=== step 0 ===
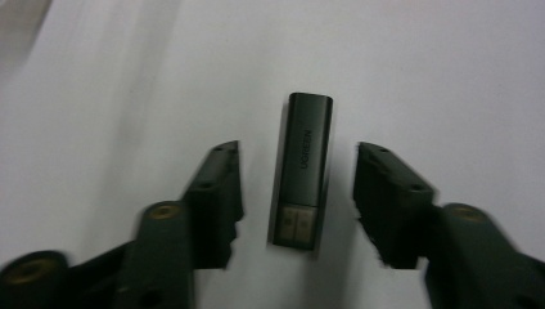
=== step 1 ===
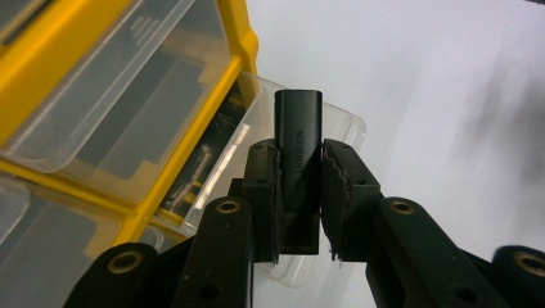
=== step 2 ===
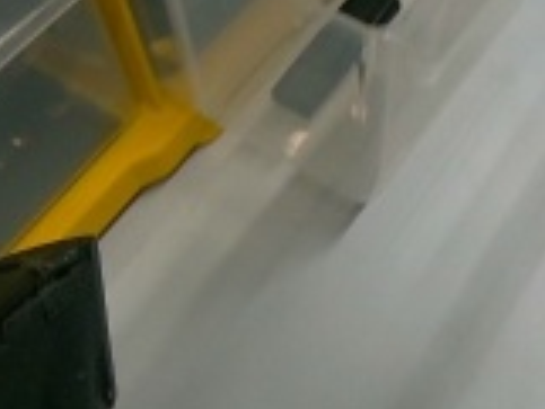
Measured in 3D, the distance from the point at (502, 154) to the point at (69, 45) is 6.1 in.
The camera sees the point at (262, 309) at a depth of 9.8 in.
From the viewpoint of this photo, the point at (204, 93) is 9.7 in away.
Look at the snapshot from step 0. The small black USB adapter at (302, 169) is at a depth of 4.3 in.
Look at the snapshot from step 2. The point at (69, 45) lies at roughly 8.7 in from the camera.
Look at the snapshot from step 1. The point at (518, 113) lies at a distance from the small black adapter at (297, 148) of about 12.7 in.
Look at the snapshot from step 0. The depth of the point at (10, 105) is 5.0 in.
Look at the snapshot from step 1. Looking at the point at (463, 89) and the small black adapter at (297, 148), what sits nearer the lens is the small black adapter at (297, 148).
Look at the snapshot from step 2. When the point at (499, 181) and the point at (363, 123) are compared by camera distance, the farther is the point at (499, 181).
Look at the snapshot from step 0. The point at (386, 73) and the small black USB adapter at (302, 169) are 2.4 in apart.
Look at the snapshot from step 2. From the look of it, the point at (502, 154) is 10.7 in from the camera.
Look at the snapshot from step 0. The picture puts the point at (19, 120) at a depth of 4.9 in.
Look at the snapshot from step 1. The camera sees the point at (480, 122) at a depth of 11.5 in.
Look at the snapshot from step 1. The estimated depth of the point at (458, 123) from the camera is 11.5 in.
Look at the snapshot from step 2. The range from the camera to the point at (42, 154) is 9.3 in.
